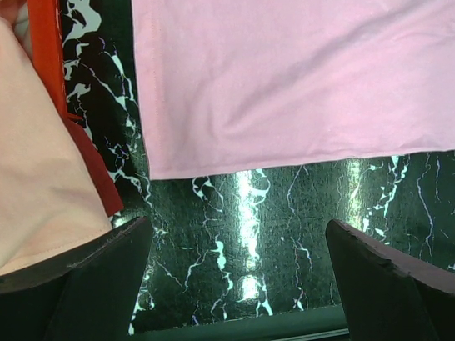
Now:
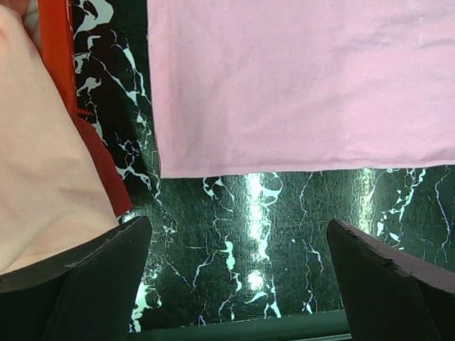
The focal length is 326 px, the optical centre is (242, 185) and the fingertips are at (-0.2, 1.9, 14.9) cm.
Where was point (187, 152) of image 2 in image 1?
[175, 154]
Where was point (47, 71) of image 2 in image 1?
[38, 76]
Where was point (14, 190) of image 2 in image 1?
[7, 191]
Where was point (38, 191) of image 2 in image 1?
[31, 191]
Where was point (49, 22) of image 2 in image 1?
[39, 30]
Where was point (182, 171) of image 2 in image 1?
[171, 172]
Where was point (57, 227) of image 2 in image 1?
[49, 226]
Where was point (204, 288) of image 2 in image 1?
[196, 288]
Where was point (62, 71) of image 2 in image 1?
[52, 76]
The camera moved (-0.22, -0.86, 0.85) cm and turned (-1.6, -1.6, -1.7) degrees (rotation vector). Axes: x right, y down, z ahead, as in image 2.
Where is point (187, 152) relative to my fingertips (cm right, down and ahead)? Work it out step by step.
In image 1: (175, 154)
Lens distortion: small
With the camera's turn undone = (175, 154) rotated by (1.6, 1.6, 1.7) degrees = (185, 143)
Parallax in y = 143 - 152 = -9 px, too small to triangulate
Depth ≈ 28.1 cm
Right of the camera = (x - centre x) * depth / focal length = (187 - 242) * 28.1 / 326 = -4.7 cm
Down from the camera = (y - centre y) * depth / focal length = (152 - 185) * 28.1 / 326 = -2.8 cm
From the fingertips = (right, down, depth) - fingertips = (-4.7, -2.8, 28.1) - (-0.2, 1.9, 14.9) = (-4.5, -4.7, 13.2) cm
Between the fingers? no
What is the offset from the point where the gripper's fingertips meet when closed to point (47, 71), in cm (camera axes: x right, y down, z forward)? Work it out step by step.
In image 1: (38, 76)
Lens distortion: small
With the camera's turn undone = (38, 76) rotated by (1.6, 1.6, 1.7) degrees = (52, 62)
Parallax in y = 62 - 71 = -9 px, too small to triangulate
Depth ≈ 19.1 cm
Right of the camera ≈ -11.6 cm
Down from the camera ≈ -6.8 cm
From the fingertips = (right, down, depth) - fingertips = (-11.6, -6.8, 19.1) - (-0.2, 1.9, 14.9) = (-11.4, -8.7, 4.2) cm
Between the fingers? no
